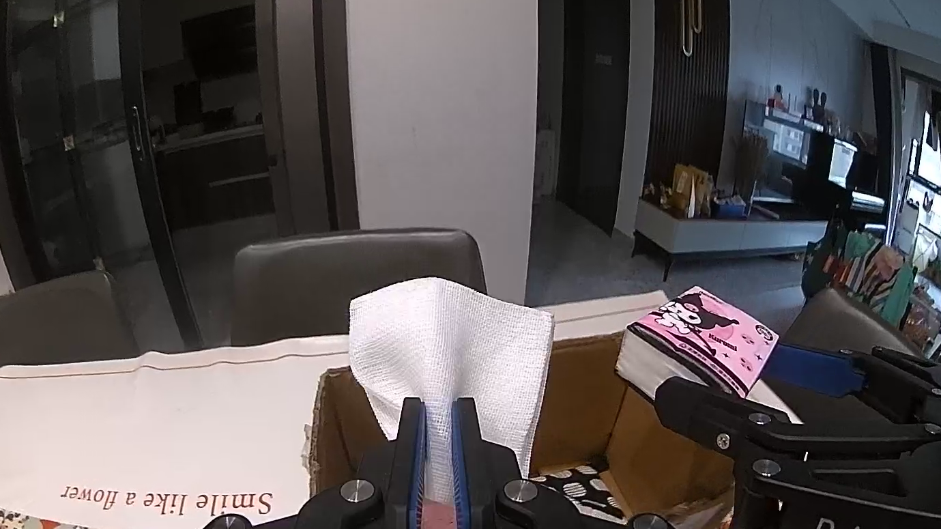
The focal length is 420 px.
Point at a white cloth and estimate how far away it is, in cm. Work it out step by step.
Position in the image: (432, 340)
Opposite edges: (354, 375), (540, 407)
Span in pixels = √((540 - 354)² + (407 - 375)²) = 189 px
Real span ≈ 6.7 cm
Depth = focal length · real span / span in pixels = 420 · 6.7 / 189 = 14.9 cm
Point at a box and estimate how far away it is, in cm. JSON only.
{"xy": [591, 413], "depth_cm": 31.5}
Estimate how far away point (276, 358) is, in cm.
50.4
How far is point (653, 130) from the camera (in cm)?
207.3
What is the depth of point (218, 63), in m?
2.54
